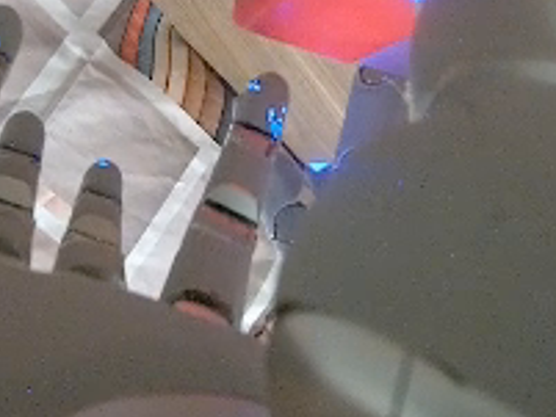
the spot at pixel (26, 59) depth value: 510 millimetres
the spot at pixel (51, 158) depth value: 533 millimetres
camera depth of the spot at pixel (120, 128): 569 millimetres
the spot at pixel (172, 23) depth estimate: 590 millimetres
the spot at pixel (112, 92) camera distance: 559 millimetres
